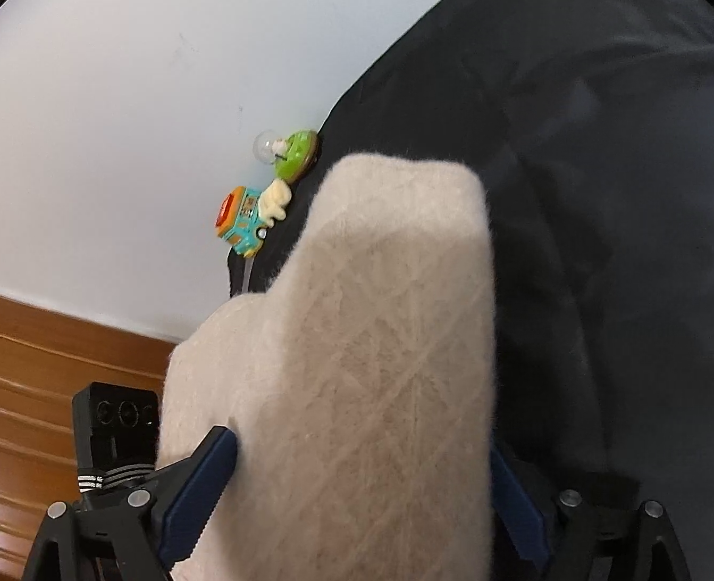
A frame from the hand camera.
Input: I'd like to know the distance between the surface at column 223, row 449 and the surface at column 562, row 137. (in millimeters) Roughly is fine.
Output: The surface at column 223, row 449 and the surface at column 562, row 137 sit about 221 mm from each other.
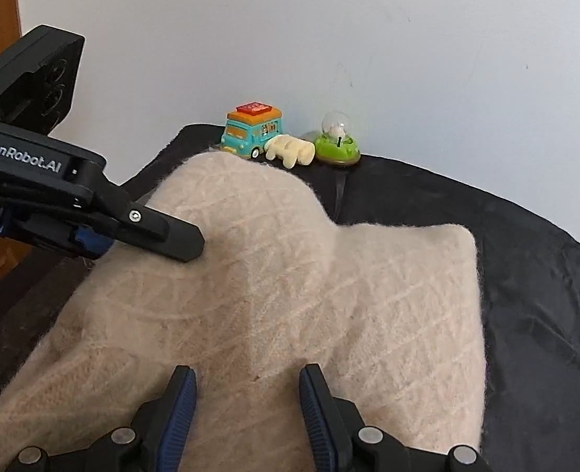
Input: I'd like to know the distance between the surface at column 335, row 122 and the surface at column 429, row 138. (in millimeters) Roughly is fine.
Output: The surface at column 335, row 122 and the surface at column 429, row 138 sit about 132 mm from each other.
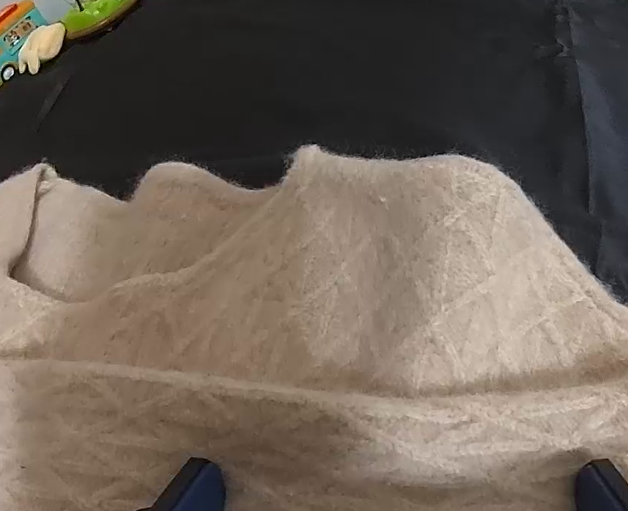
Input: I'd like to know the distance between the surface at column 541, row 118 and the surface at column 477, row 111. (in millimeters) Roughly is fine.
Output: The surface at column 541, row 118 and the surface at column 477, row 111 sit about 32 mm from each other.
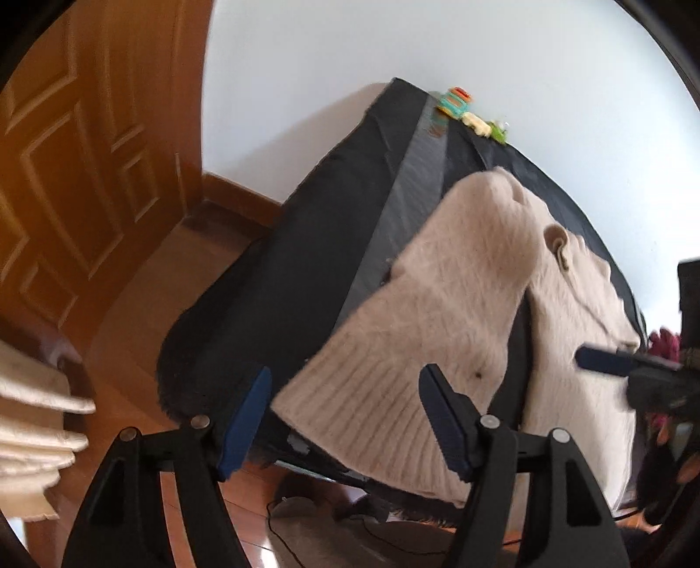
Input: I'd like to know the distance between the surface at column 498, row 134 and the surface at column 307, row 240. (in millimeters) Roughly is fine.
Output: The surface at column 498, row 134 and the surface at column 307, row 240 sit about 527 mm from each other.
